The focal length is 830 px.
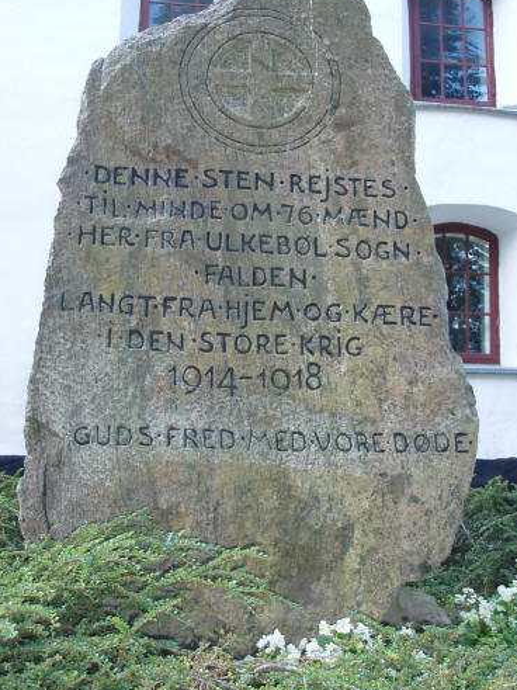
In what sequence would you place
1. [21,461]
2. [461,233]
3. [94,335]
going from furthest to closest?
[461,233] > [21,461] > [94,335]

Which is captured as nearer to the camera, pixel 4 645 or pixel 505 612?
pixel 4 645

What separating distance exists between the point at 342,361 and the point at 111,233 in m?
1.05

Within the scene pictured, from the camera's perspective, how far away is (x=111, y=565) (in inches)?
108

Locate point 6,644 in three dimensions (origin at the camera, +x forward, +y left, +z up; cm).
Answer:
(232, 71, -84)

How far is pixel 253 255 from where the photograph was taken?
3339 mm

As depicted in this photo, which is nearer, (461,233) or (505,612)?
(505,612)

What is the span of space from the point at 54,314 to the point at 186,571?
1.11 metres

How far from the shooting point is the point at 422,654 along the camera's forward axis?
8.74ft

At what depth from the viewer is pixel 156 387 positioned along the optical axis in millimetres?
3181

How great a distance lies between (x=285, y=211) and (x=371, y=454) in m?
1.04

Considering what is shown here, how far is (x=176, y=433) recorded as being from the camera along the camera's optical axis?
315 cm

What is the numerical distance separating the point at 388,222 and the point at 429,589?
1663 mm

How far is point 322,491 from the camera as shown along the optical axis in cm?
318

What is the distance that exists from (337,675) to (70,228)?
195 centimetres

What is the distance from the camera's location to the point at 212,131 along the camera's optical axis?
3409 millimetres

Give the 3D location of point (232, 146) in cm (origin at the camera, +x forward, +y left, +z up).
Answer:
(341, 11, 82)

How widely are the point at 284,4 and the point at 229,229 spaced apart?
1031 millimetres

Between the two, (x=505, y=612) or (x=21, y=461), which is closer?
(x=505, y=612)

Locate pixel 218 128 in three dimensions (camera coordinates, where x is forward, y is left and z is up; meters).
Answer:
(3.41, 0.17, 0.90)

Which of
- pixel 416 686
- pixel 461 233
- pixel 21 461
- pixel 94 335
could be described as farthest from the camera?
pixel 461 233

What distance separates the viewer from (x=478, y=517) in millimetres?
4639

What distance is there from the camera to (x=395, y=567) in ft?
10.5
